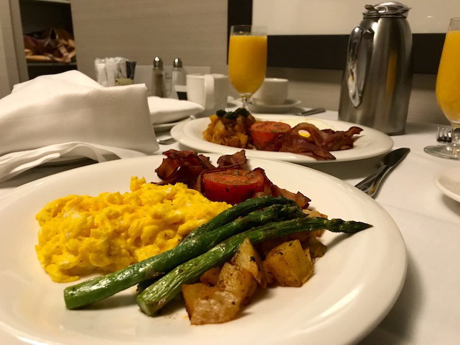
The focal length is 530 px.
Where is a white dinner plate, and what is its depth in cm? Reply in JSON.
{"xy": [359, 152], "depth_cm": 57.5}
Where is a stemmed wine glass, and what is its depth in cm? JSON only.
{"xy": [247, 59], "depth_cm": 85.2}
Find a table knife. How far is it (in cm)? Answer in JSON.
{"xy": [382, 171], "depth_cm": 56.0}
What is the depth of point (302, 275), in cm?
37.7
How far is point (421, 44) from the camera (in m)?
0.84
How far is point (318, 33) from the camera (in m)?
0.99
